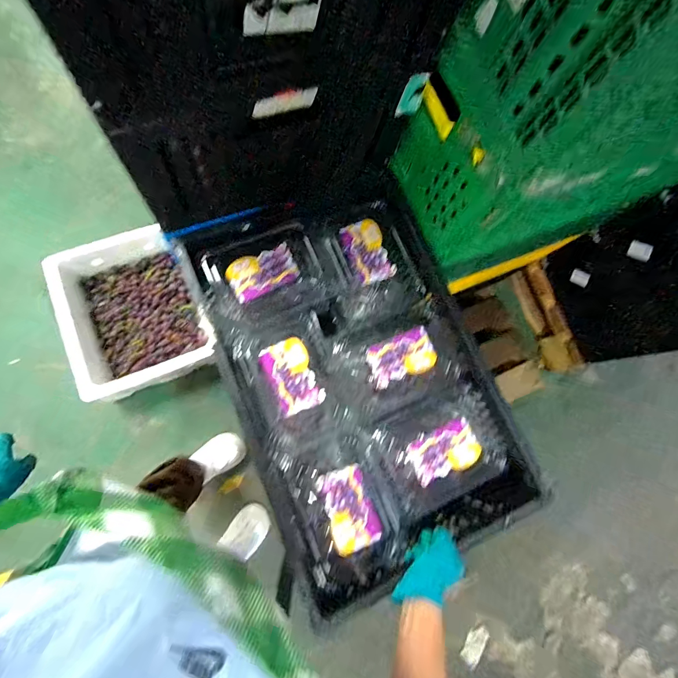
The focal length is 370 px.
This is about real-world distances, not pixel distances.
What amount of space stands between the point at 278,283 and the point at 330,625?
0.490 meters

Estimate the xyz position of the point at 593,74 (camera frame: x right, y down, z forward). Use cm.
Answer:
(22.0, -23.1, 32.1)

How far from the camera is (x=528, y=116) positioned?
39.2 centimetres

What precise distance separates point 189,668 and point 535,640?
1811mm

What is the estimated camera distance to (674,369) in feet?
6.969

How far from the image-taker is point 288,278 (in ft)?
1.971

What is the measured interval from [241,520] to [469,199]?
1.193m

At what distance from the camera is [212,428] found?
1383 millimetres

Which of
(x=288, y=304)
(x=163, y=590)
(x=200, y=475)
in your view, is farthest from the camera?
(x=200, y=475)

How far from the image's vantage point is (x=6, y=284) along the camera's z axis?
1.408m

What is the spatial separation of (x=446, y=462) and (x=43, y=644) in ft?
1.727

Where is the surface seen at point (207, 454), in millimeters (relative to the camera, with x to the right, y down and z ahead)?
(-451, 388, 1256)

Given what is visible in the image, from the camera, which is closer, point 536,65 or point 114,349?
point 536,65

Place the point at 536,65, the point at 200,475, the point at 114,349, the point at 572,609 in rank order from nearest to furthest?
the point at 536,65, the point at 200,475, the point at 114,349, the point at 572,609

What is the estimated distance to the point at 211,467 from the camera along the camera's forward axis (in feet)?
4.007

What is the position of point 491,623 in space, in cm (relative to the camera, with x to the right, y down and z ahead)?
(55.6, 103.9, 144.9)

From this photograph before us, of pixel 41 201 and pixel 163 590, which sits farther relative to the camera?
pixel 41 201

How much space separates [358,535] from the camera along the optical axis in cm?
54.9

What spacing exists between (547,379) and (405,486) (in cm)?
133.7

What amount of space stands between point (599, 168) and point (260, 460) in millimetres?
596

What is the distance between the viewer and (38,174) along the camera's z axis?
1425 mm

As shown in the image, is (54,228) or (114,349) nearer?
(114,349)

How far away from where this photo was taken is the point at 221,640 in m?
0.227
